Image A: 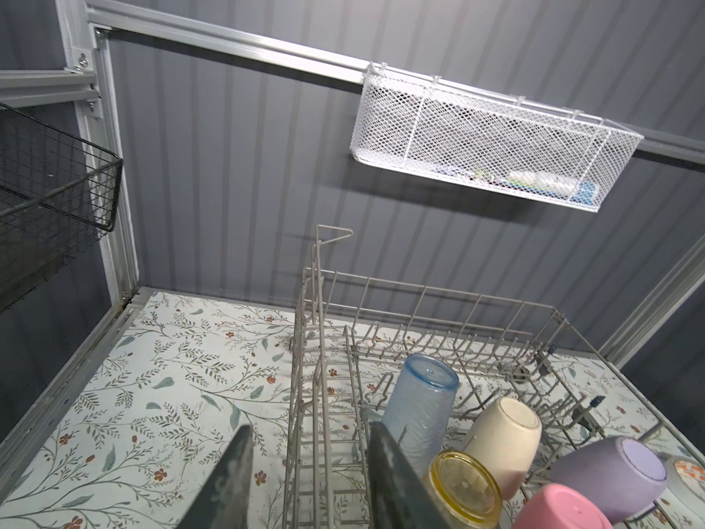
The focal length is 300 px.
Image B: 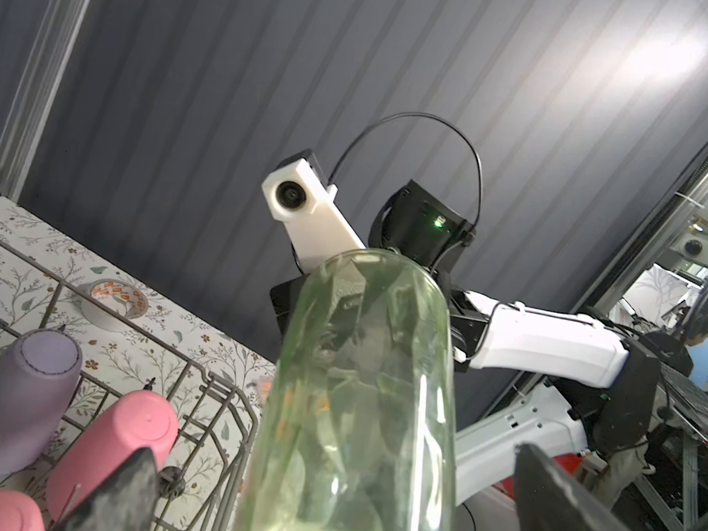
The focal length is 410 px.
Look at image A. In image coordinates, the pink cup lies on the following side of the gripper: right.
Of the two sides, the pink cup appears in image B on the left.
